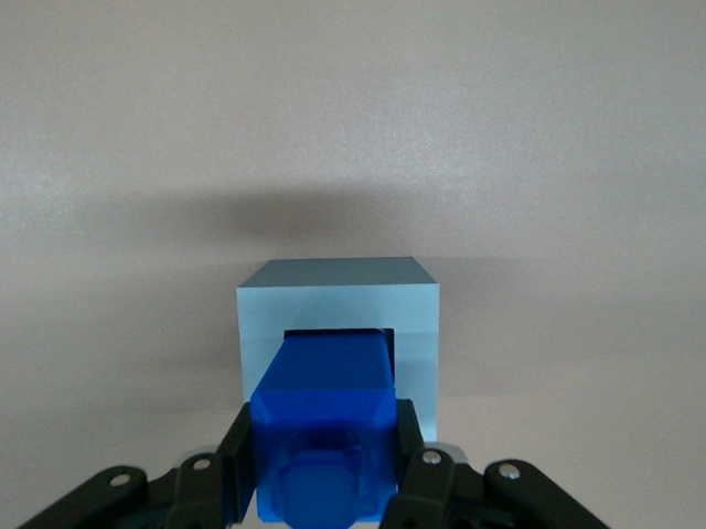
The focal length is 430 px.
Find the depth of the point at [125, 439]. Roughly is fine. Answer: 28 cm
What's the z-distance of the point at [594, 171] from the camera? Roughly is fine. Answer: 26 cm
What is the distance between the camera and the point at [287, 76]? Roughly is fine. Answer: 25 cm
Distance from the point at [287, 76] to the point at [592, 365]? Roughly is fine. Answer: 27 cm
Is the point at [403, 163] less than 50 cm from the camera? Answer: Yes
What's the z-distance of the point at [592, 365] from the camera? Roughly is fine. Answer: 28 cm
